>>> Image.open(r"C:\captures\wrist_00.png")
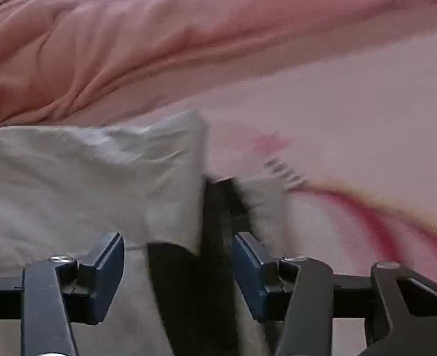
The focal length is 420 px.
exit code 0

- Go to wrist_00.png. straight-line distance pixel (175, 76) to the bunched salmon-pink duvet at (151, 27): 10.2 centimeters
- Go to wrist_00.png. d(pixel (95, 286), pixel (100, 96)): 50.5 centimeters
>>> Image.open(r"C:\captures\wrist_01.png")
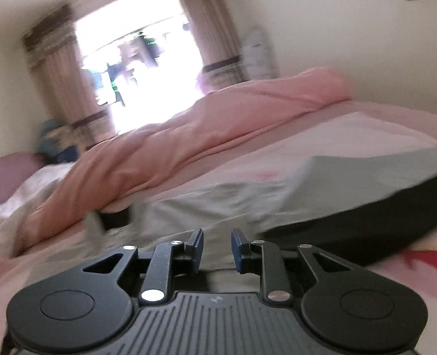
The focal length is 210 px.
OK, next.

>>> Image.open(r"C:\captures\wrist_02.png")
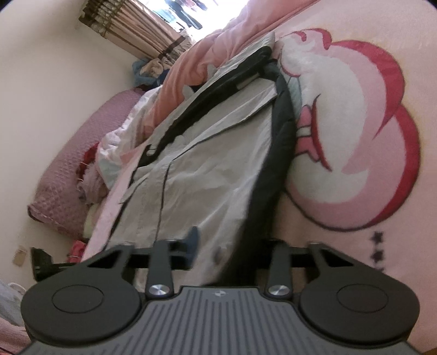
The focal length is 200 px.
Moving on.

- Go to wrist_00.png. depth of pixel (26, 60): 57.3 centimeters
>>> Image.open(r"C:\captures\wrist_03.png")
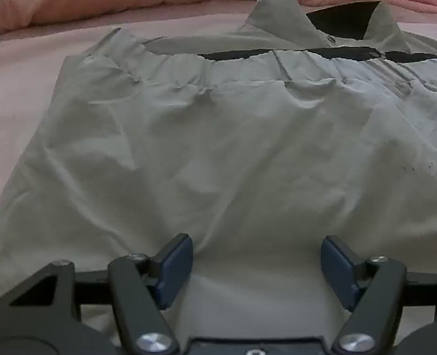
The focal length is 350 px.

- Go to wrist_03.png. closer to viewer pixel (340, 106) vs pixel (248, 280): pixel (248, 280)
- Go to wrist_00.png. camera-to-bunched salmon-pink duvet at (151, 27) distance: 57.7 centimeters
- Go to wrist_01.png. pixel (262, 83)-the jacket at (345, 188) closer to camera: the jacket at (345, 188)
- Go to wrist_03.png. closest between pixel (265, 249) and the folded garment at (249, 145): pixel (265, 249)
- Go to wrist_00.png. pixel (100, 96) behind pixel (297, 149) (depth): 24.0 centimeters
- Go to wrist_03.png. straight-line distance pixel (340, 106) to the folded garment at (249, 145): 6.7 centimeters
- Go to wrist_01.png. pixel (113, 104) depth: 218.1 centimeters
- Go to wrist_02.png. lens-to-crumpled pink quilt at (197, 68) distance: 82.2 centimeters
